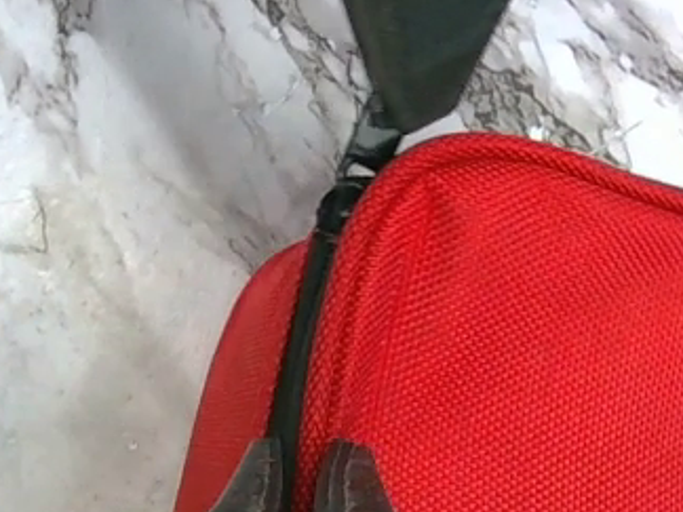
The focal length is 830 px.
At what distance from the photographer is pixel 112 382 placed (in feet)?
0.745

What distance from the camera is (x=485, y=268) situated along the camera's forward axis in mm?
177

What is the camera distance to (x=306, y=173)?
25.3 centimetres

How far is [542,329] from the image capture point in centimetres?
17.9

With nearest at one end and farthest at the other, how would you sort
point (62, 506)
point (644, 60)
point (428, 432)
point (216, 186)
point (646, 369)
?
point (428, 432) < point (646, 369) < point (62, 506) < point (216, 186) < point (644, 60)

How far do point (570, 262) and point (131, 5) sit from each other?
144 mm

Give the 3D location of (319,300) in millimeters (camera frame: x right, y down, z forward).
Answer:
(-4, 9, 156)

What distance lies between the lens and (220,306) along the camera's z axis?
24.0 cm

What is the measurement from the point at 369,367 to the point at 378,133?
45 mm

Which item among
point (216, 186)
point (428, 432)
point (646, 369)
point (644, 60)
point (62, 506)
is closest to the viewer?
point (428, 432)

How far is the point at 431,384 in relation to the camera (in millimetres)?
166

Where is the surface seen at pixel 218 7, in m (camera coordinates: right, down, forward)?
(-0.036, -0.072, 0.252)

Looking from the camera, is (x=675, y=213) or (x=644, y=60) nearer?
(x=675, y=213)

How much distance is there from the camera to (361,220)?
0.162 m

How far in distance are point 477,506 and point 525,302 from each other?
0.045 metres

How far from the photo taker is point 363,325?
159mm

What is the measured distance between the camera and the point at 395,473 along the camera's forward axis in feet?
0.520

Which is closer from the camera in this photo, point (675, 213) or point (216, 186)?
point (675, 213)

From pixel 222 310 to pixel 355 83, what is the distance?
82mm

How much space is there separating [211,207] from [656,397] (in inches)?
5.17

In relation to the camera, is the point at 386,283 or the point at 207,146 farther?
the point at 207,146

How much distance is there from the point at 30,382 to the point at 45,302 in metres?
0.022

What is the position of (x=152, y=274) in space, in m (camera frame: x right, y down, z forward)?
(-0.053, 0.006, 0.235)
